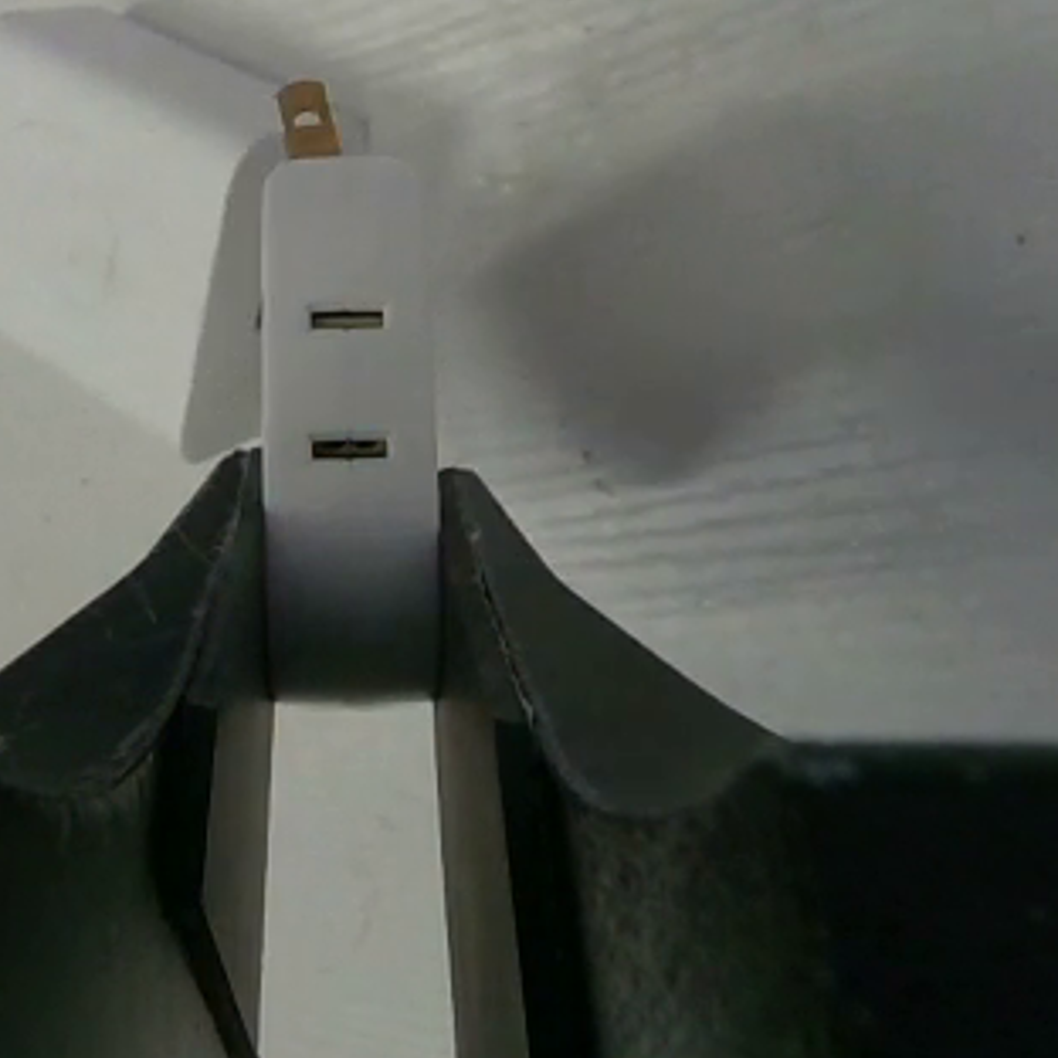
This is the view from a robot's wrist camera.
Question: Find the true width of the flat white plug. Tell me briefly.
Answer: Close to 1.6 cm.

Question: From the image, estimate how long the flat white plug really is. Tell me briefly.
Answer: About 5.3 cm, I think.

